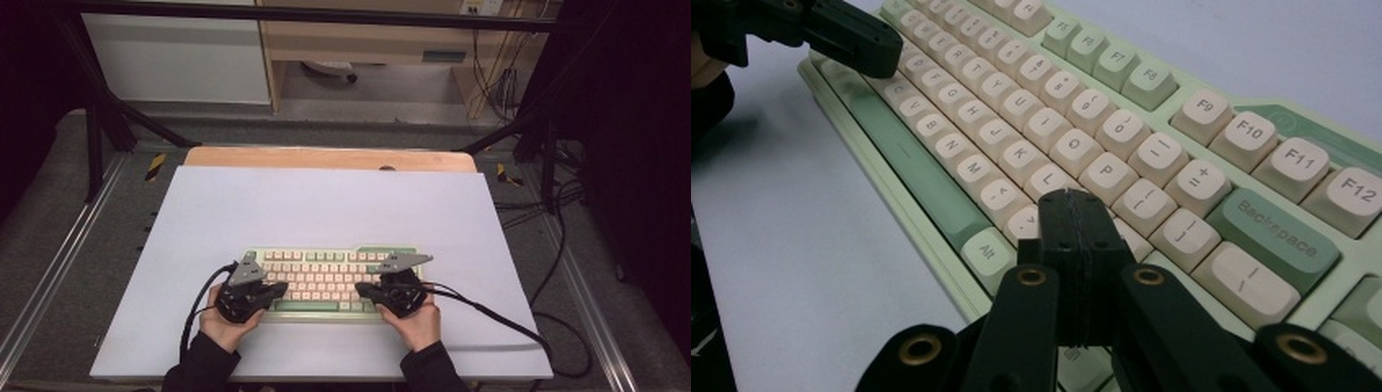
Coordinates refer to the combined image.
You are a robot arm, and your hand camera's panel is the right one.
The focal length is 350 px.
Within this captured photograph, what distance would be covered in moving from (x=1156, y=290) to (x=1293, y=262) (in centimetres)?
7.4

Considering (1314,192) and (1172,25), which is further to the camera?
(1172,25)

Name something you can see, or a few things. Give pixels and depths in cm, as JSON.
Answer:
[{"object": "keyboard", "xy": [1115, 140], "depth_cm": 14.5}]

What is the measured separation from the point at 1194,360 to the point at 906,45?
222mm

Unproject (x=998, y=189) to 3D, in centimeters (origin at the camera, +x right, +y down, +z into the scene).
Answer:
(-1.5, -0.3, 14.7)

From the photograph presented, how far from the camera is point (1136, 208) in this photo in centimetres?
13.1

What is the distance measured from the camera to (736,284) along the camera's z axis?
7.05 inches

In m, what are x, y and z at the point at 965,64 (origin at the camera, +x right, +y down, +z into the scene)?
(-0.038, -0.072, 0.193)

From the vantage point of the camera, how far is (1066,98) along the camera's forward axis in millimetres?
162

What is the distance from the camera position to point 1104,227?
8.1 centimetres

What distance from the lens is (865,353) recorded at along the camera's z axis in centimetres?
15.0

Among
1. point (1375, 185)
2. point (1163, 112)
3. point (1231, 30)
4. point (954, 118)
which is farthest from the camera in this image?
point (1231, 30)

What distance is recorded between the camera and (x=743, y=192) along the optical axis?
21.3 centimetres

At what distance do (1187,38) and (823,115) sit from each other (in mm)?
241

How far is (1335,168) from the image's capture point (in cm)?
12.5

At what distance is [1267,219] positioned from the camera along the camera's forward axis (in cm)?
11.6

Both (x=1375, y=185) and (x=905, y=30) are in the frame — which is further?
(x=905, y=30)

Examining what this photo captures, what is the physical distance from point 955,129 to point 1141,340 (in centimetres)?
14.1
